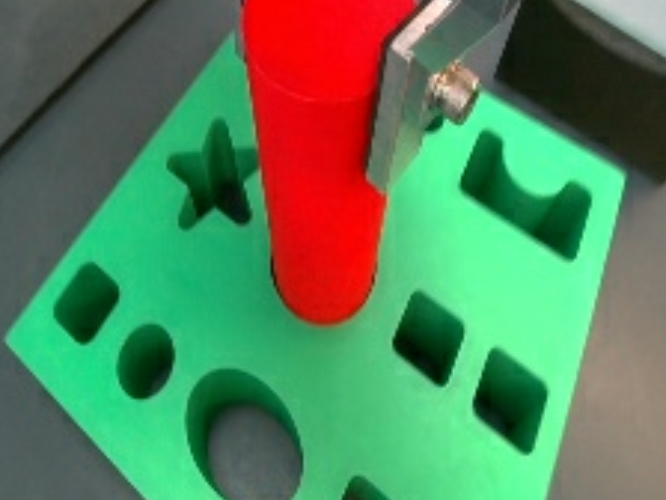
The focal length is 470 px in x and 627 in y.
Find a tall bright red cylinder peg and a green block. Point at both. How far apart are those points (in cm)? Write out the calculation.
Tall bright red cylinder peg: pixel (316, 22), depth: about 13.2 cm
Green block: pixel (441, 406), depth: about 20.2 cm
Difference in the image plane: about 12.1 cm
Depth difference = 20.2 - 13.2 = 7.0 cm
Distance = sqrt(difference in the image plane^2 + depth difference^2) = sqrt(12.1^2 + 7.0^2) = 14.0 cm
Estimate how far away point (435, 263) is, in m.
0.23
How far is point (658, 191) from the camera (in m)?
0.30
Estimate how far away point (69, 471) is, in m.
0.24
